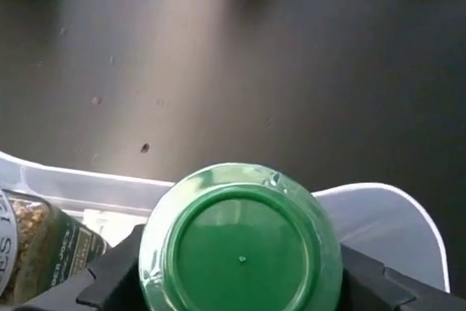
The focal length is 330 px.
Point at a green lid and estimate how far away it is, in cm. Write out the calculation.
Position in the image: (242, 261)
Edges: (140, 263), (341, 263)
Size in the image = 341 - 140 = 201 px
Physical size ≈ 4.4 cm
Distance = focal length × physical size / size in the image = 330 × 4.4 / 201 = 7.2 cm
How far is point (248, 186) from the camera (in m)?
0.074
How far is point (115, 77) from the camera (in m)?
0.209
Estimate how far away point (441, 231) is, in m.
0.190
